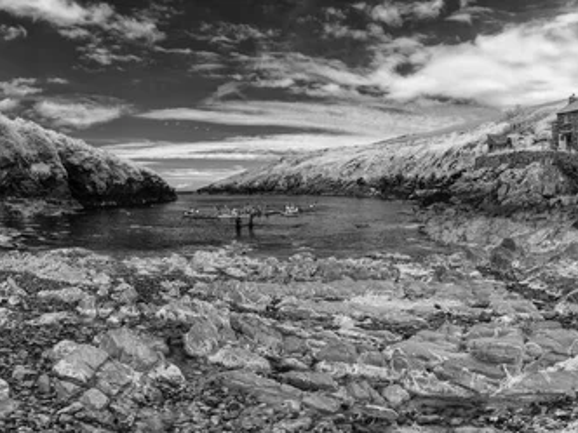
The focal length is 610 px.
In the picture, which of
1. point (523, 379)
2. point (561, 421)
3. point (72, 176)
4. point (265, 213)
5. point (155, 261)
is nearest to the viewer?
point (561, 421)

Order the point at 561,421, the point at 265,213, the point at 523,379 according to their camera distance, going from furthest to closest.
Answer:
the point at 265,213 → the point at 523,379 → the point at 561,421

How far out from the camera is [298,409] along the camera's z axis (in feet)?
40.9

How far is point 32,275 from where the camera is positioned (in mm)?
23919

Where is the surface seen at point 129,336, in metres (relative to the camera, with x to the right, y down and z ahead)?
(-4.00, 3.03, 15.55)

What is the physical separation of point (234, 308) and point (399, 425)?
1013 cm

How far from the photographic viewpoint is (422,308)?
69.5ft

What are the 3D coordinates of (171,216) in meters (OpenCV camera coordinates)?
(-12.71, 0.00, 66.85)

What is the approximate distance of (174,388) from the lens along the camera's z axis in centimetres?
1358

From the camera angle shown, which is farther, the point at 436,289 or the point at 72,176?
the point at 72,176

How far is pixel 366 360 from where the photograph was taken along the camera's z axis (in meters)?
15.0

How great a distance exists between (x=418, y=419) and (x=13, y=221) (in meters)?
47.6

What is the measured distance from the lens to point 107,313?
18.9 meters

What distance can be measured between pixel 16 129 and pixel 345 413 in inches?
2618

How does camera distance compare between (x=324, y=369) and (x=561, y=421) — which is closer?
(x=561, y=421)

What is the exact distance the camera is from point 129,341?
602 inches

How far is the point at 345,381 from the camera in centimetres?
1409

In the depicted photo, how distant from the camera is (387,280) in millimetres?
25600

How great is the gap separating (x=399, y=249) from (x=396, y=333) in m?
20.4

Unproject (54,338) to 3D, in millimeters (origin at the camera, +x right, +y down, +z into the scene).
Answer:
(-6116, 3193, 16261)

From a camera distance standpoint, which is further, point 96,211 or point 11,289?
point 96,211

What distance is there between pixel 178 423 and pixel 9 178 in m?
57.6

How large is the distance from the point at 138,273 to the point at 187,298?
20.9 feet
